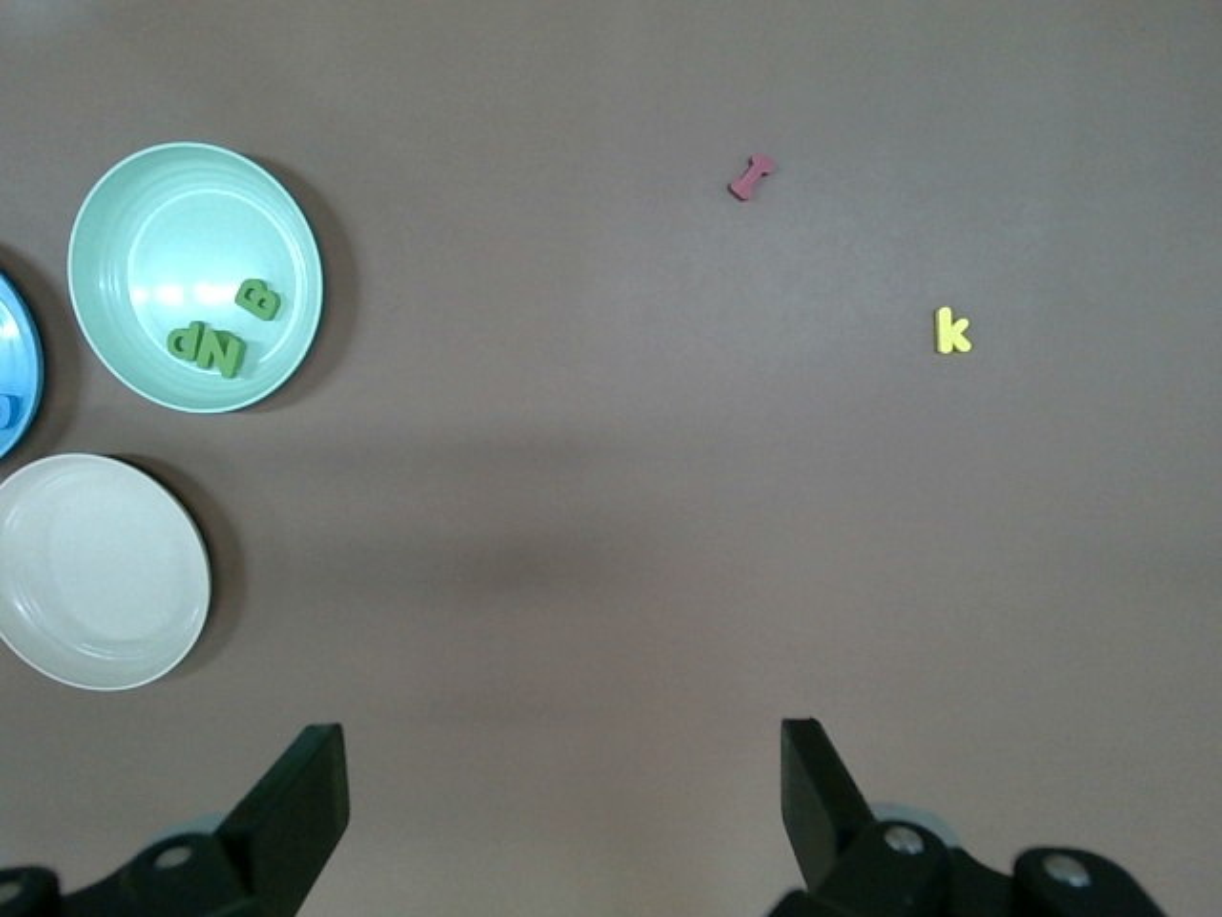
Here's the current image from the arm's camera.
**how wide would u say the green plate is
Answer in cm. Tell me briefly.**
About 19.5 cm across.

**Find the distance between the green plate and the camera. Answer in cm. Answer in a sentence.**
It's roughly 56.6 cm from the lens.

